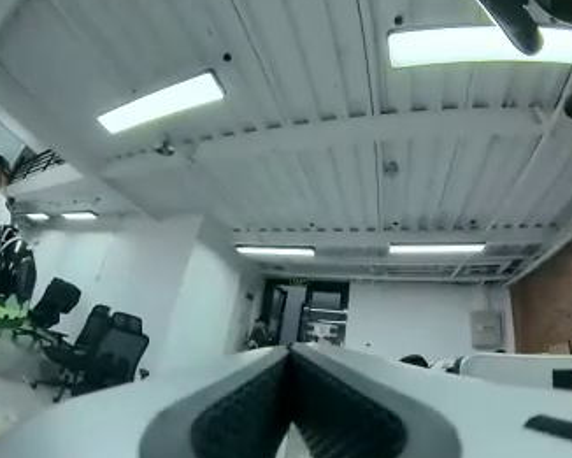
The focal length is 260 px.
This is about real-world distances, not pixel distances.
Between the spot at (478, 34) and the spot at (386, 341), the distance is 169.9 inches.
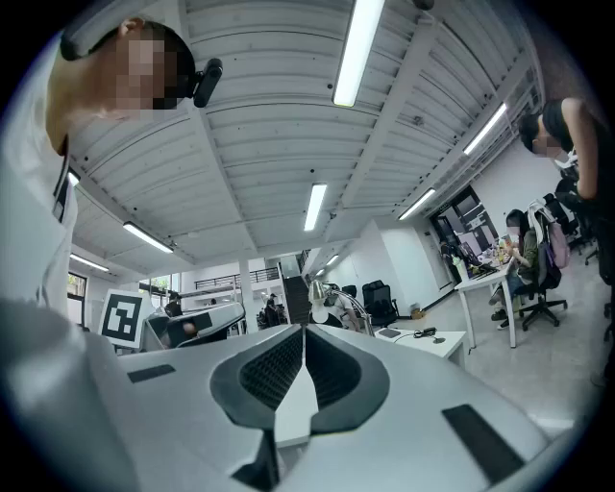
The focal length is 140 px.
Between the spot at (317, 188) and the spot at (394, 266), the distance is 110.8 inches.
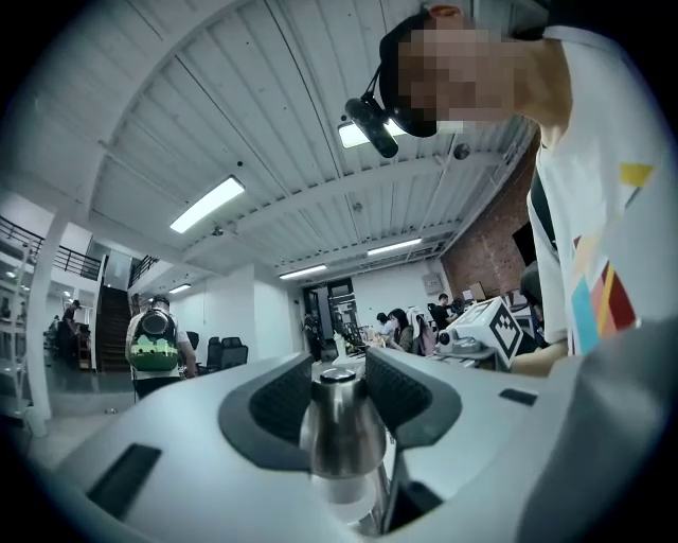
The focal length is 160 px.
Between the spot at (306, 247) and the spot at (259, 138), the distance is 99.2 inches.
